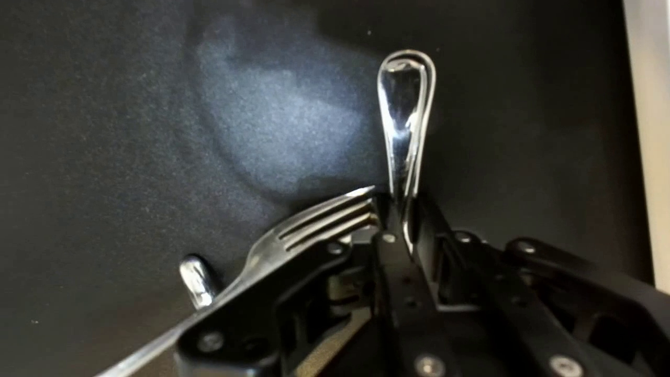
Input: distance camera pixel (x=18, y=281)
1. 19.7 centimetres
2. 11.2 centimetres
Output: 1.
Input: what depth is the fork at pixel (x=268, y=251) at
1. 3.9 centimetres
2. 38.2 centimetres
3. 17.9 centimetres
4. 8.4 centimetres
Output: 3.
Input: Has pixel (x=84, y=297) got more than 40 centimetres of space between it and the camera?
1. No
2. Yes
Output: 1.
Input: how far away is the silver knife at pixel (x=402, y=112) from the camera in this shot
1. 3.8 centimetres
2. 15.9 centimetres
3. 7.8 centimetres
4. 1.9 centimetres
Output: 2.
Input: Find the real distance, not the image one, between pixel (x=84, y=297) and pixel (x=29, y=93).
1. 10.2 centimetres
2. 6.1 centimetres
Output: 1.
